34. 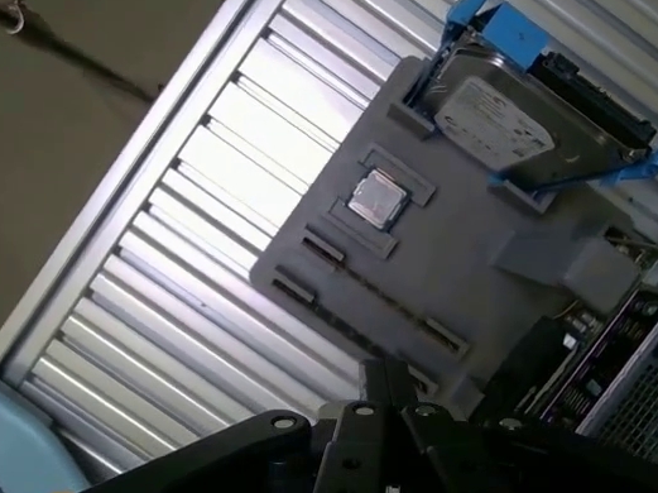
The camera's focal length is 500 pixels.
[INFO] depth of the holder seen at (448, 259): 0.37 meters.
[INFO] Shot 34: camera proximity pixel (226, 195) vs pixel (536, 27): Pixel (536, 27).
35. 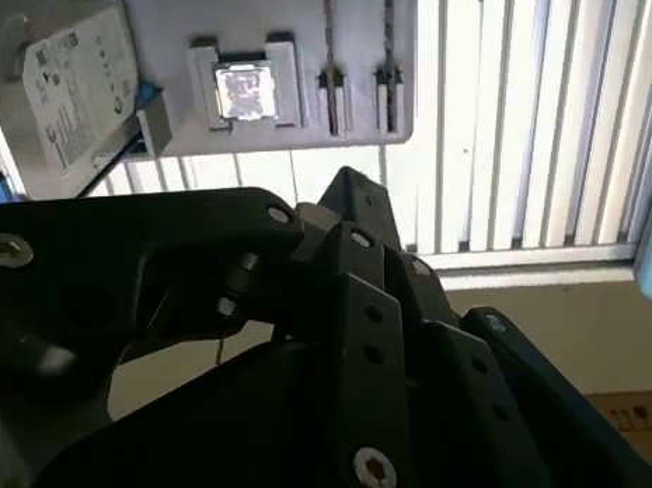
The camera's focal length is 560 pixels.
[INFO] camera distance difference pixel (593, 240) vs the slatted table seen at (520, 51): 0.08 meters.
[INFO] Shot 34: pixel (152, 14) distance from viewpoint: 1.13 meters.
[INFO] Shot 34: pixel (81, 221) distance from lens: 0.38 meters.
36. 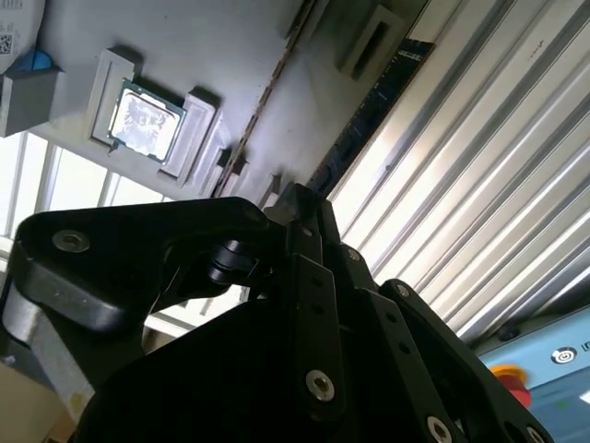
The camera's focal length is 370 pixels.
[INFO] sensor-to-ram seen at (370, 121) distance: 0.15 meters.
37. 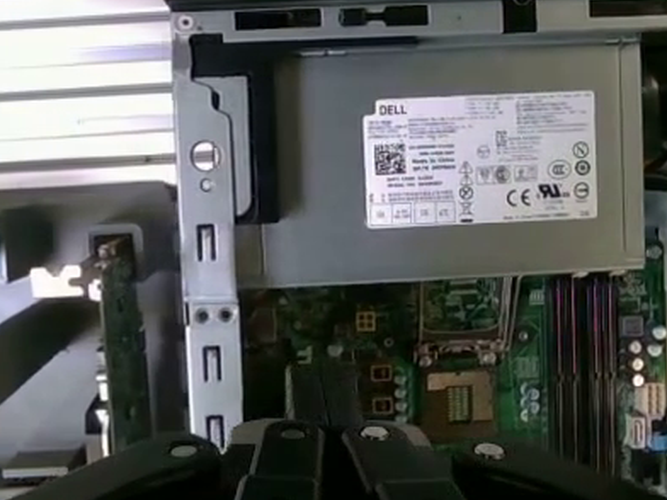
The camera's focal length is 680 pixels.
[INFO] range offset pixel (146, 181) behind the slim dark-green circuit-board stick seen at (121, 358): 0.05 meters.
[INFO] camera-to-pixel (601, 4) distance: 0.22 meters.
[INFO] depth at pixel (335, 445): 0.13 meters.
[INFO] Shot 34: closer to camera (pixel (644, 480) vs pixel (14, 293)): Pixel (644, 480).
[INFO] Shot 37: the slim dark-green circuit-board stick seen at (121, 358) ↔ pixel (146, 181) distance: 0.10 meters.
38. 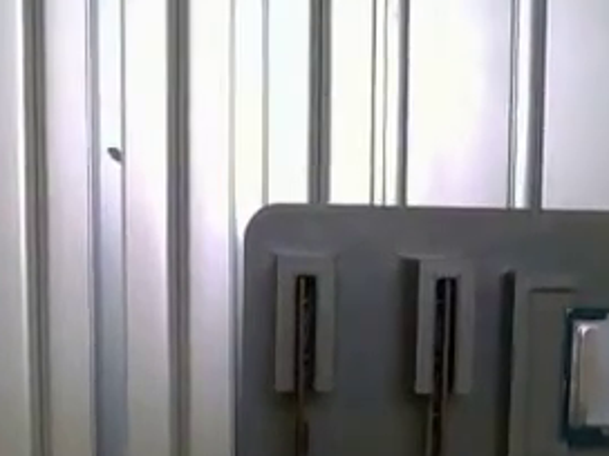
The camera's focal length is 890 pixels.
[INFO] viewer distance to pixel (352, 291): 0.24 meters.
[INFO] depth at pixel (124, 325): 0.25 meters.
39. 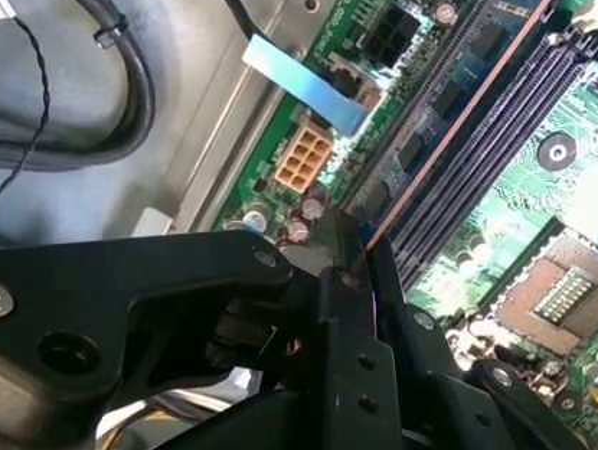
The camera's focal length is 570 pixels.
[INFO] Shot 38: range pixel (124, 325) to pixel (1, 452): 0.05 meters.
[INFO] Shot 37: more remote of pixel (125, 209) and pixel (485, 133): Pixel (125, 209).
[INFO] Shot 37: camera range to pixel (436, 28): 0.21 meters.
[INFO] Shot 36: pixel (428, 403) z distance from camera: 0.07 meters.
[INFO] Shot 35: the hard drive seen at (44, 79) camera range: 0.24 meters.
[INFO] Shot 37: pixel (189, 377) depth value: 0.21 meters.
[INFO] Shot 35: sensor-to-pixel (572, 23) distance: 0.33 meters.
